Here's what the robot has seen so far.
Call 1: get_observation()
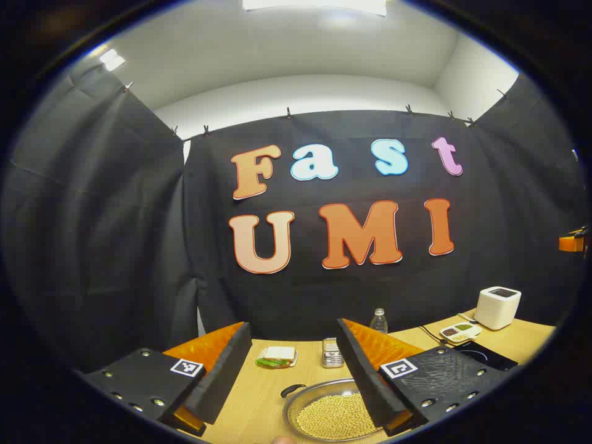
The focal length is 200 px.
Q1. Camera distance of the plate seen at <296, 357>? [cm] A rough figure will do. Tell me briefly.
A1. I'd say 56 cm.

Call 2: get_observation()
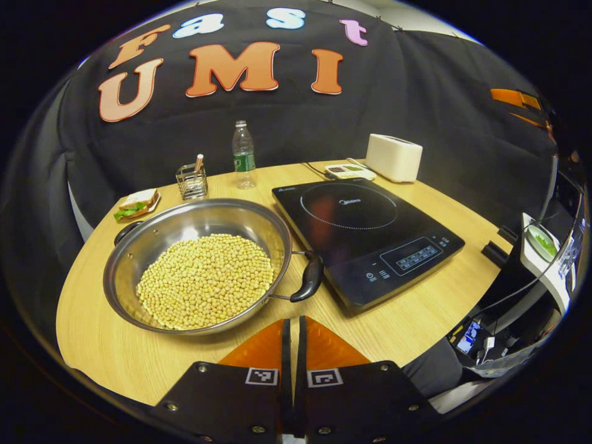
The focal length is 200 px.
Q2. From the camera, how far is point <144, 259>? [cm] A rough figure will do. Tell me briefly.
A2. Depth: 24 cm.

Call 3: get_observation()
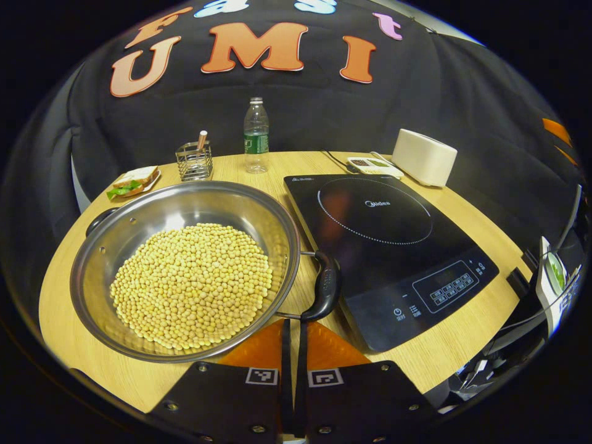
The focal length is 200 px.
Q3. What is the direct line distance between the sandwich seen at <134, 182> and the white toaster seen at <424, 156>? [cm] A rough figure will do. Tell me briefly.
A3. approx 81 cm

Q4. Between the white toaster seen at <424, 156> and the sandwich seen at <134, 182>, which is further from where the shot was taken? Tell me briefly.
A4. It's the white toaster.

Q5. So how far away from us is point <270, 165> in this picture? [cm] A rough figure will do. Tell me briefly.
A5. I'd say 57 cm.

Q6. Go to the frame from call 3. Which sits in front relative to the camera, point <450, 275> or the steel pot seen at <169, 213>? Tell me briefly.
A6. Point <450, 275> is nearer the lens.

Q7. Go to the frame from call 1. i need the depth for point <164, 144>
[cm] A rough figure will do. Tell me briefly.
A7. Its depth is about 88 cm.

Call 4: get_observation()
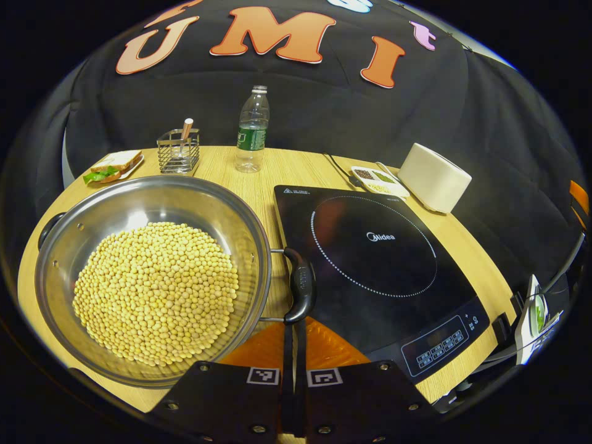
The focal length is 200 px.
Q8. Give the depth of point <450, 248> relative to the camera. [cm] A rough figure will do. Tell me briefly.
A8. The camera is 35 cm from point <450, 248>.

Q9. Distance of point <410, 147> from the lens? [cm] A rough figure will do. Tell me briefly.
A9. 77 cm or so.

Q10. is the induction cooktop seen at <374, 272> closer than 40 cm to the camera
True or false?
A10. True

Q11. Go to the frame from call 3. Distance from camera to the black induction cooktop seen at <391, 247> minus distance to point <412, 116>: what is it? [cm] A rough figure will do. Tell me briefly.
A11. Close to -52 cm.

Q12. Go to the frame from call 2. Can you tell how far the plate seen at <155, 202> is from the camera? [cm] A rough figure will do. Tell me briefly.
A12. Close to 49 cm.

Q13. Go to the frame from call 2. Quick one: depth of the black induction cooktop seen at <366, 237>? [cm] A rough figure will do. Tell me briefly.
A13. Depth: 28 cm.

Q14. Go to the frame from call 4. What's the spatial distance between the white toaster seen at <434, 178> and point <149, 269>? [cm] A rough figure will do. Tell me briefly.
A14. Roughly 64 cm in a straight line.

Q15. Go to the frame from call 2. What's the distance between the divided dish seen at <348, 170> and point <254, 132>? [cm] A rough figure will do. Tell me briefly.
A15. Estimated: 44 cm.

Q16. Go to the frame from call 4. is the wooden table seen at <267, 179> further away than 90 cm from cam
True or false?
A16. False

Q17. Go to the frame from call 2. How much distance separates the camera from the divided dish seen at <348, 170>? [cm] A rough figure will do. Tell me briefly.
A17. Somewhere near 68 cm.

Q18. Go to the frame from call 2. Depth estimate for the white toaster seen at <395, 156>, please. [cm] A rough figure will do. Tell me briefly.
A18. 57 cm, roughly.

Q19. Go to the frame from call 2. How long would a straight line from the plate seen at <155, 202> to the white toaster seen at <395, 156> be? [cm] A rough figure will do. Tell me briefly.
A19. Approximately 78 cm.

